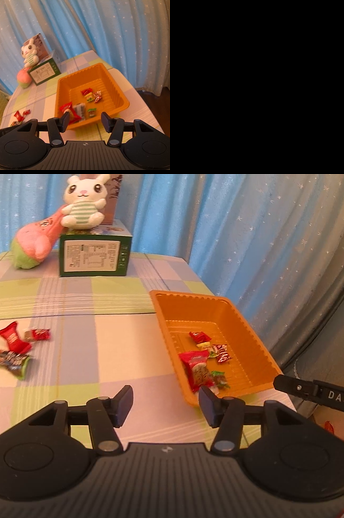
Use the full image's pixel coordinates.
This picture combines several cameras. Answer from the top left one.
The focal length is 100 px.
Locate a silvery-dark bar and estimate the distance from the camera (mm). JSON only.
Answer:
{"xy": [80, 109], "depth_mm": 321}

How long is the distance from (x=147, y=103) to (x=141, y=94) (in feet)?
0.544

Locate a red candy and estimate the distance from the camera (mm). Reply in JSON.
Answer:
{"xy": [86, 91], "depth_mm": 393}

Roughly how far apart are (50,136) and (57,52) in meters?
0.829

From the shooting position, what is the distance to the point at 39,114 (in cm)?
40.9

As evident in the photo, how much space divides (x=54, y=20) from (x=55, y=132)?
0.863 m

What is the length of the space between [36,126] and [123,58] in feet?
2.992

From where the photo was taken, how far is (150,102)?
1.022 m

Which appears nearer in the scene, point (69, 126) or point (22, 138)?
point (22, 138)

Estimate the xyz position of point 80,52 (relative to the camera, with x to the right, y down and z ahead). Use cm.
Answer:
(-4.5, -31.2, 89.8)

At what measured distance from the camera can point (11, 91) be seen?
4.233ft

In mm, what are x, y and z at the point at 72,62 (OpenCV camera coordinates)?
(-96, -168, 720)

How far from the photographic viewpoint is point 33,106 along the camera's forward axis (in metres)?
0.468

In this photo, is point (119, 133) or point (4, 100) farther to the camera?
point (4, 100)

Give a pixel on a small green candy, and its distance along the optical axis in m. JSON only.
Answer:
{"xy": [92, 112], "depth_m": 0.309}

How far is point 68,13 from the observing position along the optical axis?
64.5 centimetres

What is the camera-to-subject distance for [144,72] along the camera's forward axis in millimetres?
971

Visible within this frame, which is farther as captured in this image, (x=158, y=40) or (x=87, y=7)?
(x=158, y=40)

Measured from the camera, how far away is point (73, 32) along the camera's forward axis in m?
0.792

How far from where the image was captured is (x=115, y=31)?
0.695 meters
